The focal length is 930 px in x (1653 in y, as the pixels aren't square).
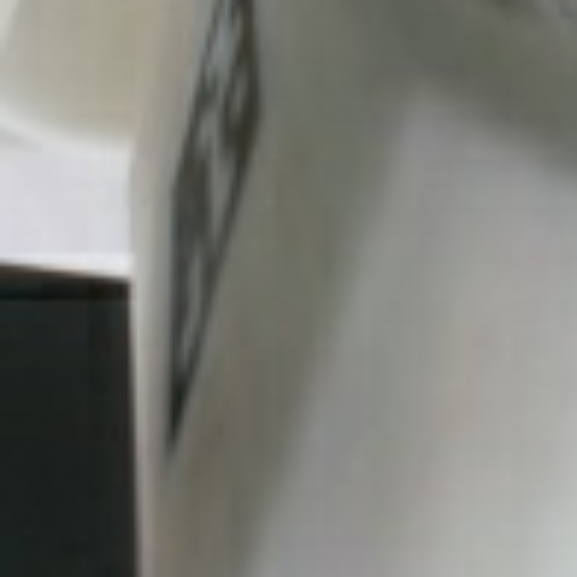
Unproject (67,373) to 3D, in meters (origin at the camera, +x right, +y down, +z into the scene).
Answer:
(-0.056, 0.012, 0.236)

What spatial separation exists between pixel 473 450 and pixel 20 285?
0.185 meters

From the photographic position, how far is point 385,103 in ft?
0.139

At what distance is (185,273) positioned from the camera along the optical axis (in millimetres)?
74

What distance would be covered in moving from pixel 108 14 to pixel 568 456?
0.110 metres

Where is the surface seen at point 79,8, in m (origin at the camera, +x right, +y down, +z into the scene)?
(-0.033, -0.025, 0.143)

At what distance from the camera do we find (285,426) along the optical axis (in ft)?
0.155

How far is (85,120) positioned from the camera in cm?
13.8

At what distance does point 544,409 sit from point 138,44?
10.8cm

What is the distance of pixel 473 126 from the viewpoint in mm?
41

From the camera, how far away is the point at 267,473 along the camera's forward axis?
4.9cm

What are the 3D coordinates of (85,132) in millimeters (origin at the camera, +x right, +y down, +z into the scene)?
(-30, -13, 138)

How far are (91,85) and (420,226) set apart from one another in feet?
0.345

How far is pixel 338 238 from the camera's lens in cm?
4.4

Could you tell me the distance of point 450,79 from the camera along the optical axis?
0.136ft

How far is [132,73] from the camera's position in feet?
0.468
